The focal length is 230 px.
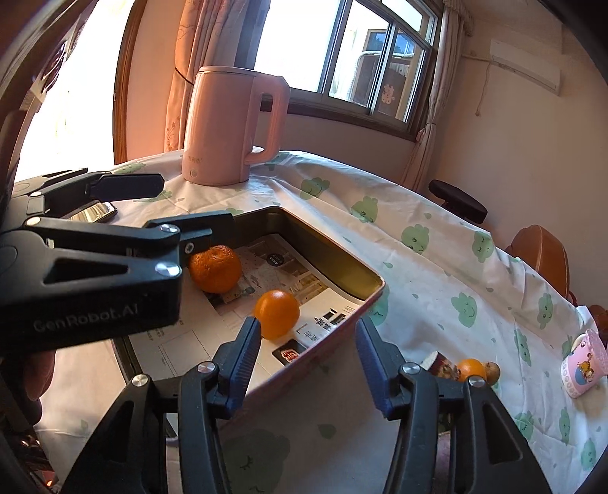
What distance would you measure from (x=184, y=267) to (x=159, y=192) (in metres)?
0.088

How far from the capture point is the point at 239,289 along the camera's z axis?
20.9cm

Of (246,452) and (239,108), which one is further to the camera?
(239,108)

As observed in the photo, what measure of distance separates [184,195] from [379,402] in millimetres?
371

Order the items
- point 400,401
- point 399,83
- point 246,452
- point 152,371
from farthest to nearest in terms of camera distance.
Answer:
point 399,83, point 152,371, point 246,452, point 400,401

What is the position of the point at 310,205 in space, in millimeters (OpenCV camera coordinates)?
(6, -87, 357)

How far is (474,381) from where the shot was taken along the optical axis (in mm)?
61

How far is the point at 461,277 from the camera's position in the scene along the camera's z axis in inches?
11.63

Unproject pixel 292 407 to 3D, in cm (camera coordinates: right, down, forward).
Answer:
(-0.9, 9.9, 13.6)

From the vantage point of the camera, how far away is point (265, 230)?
0.266 meters

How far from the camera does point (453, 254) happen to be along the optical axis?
0.307m

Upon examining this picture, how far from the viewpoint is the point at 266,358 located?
16.1 centimetres

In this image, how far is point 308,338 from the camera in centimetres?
18.1

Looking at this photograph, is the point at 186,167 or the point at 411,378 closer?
the point at 411,378

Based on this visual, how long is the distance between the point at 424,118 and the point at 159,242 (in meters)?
2.442

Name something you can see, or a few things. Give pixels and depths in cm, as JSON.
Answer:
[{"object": "brownish round fruit", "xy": [492, 371], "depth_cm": 15.5}, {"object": "smoother orange", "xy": [277, 313], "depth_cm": 16.7}]

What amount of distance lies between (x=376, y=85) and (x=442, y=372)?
1.915 metres

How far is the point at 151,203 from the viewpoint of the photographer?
0.962 ft
